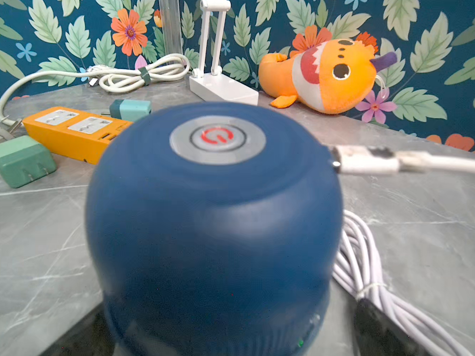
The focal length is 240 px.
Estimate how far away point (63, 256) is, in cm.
17.2
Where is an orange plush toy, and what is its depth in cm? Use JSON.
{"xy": [327, 74], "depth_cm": 35.0}
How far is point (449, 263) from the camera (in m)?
0.178
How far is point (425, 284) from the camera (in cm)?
16.4
